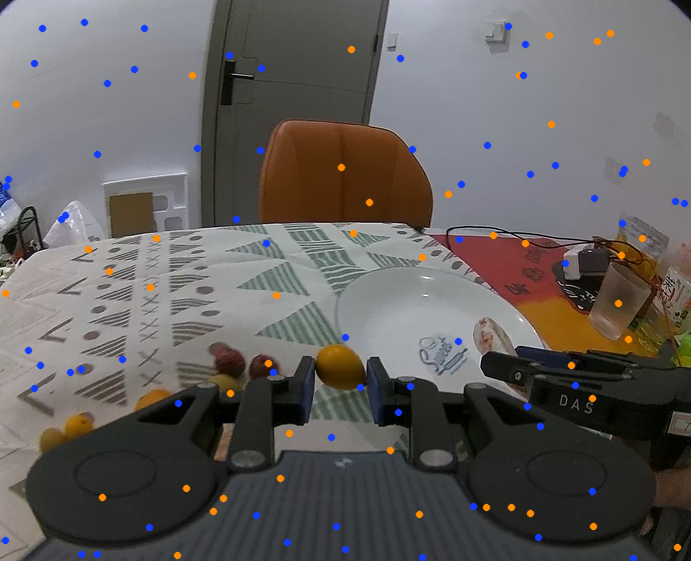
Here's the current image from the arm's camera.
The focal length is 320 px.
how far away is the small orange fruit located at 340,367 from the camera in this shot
14.6cm.
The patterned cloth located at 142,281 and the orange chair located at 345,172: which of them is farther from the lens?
The orange chair.
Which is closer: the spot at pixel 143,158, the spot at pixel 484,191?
The spot at pixel 484,191.
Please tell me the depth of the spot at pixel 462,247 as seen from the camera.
55.9cm.
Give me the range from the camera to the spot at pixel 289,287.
35.3cm.
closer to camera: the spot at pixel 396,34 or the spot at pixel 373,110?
The spot at pixel 396,34.
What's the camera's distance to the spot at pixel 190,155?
137.5cm.
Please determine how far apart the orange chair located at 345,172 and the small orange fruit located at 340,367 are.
72.3cm.
